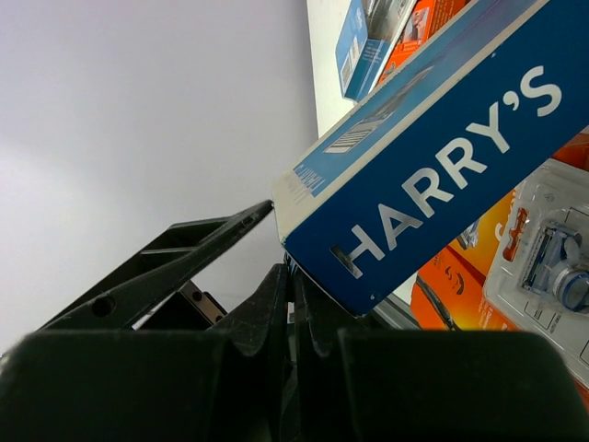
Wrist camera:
quick q: pixel (540, 205) farther from cam than pixel (18, 56)?
No.
Please report the distance between the lens and pixel (300, 234). Round it. Spell it out.
Ten centimetres.
what's the real distance pixel (501, 168) to pixel (254, 74)
Round it. Spell it out.
Seventy-three centimetres.
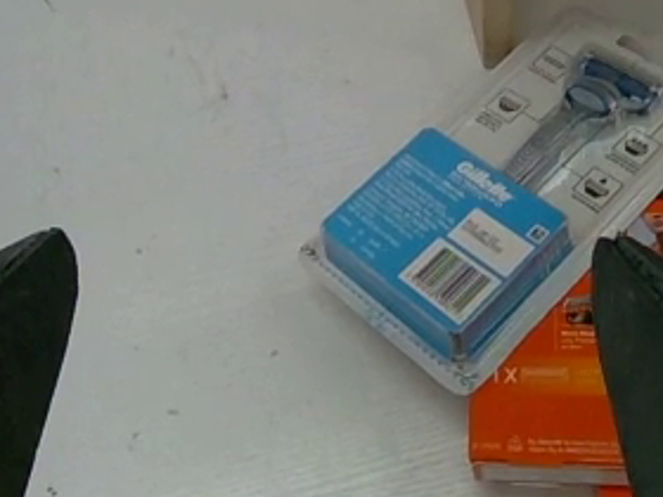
quick q: pixel (616, 143) farther from cam than pixel (335, 128)?
No.
Please report the distance between the lens and pixel (176, 176). Round it. Spell it out.
Forty-eight centimetres.
what's the real distance pixel (616, 143) to pixel (147, 247)
Round it. Spell it out.
Twenty-three centimetres.
